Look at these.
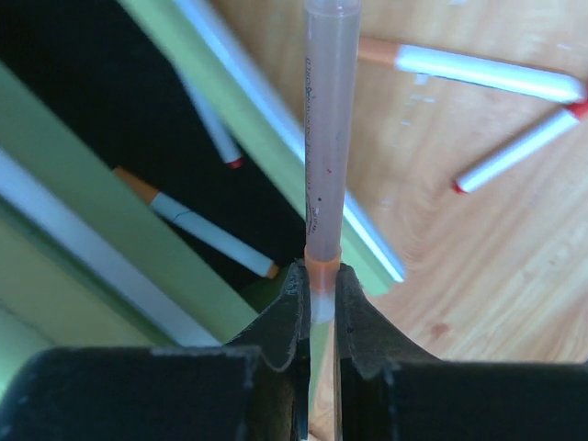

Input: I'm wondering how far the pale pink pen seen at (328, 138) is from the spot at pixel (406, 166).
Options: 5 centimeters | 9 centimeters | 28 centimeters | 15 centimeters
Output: 15 centimeters
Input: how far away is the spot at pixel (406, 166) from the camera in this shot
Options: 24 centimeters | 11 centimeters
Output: 24 centimeters
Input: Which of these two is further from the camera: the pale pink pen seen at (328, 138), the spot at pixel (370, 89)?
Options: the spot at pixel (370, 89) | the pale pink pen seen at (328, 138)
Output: the spot at pixel (370, 89)
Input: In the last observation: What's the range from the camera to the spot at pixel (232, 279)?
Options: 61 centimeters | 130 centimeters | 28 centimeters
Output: 28 centimeters
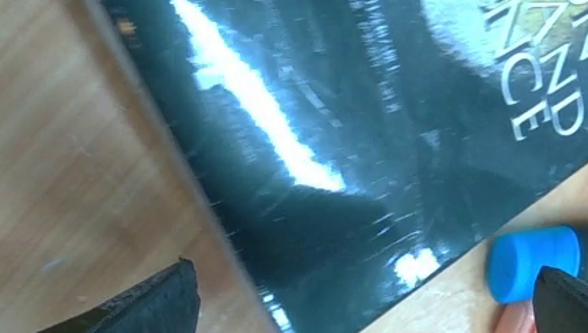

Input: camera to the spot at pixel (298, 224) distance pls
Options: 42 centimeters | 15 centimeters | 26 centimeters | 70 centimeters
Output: 15 centimeters
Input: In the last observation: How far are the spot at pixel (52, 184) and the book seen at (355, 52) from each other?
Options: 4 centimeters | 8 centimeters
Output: 8 centimeters
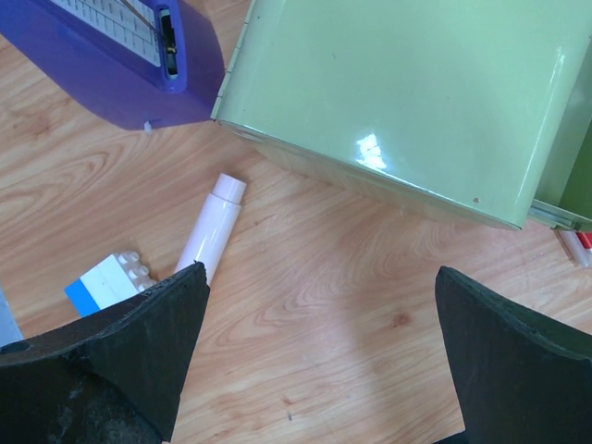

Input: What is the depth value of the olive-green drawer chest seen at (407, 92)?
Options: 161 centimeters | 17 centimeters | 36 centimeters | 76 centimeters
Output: 17 centimeters
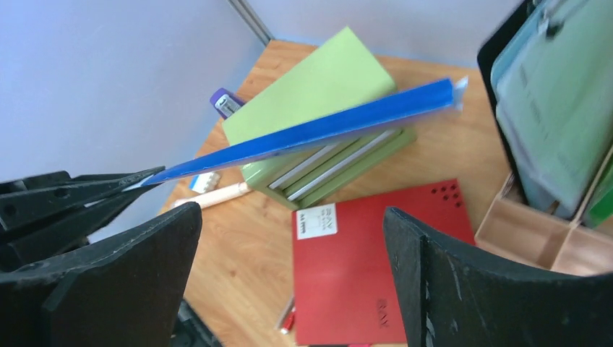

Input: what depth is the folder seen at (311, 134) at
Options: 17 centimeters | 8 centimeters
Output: 17 centimeters
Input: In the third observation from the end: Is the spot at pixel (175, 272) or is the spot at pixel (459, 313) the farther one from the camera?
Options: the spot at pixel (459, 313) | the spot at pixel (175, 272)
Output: the spot at pixel (459, 313)
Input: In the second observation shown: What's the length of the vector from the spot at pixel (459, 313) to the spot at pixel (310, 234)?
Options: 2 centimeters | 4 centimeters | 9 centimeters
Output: 9 centimeters
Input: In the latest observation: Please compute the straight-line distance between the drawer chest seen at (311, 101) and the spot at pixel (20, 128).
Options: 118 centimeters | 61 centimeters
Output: 61 centimeters
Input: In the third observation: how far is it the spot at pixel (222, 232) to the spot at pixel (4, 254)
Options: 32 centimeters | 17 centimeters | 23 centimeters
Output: 23 centimeters
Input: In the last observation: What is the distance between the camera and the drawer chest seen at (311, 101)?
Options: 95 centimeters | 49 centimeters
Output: 49 centimeters
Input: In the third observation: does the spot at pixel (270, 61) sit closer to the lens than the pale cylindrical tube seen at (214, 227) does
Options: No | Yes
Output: Yes
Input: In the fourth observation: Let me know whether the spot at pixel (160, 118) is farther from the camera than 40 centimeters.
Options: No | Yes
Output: Yes
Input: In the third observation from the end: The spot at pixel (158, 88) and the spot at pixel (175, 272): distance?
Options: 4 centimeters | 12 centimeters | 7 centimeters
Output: 4 centimeters
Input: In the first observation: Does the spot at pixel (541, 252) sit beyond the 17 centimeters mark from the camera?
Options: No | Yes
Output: Yes
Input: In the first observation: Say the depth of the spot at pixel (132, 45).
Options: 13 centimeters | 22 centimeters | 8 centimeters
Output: 22 centimeters
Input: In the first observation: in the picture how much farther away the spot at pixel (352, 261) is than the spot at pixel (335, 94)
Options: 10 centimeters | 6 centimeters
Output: 10 centimeters
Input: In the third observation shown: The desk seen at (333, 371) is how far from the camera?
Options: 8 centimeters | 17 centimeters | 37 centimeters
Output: 37 centimeters
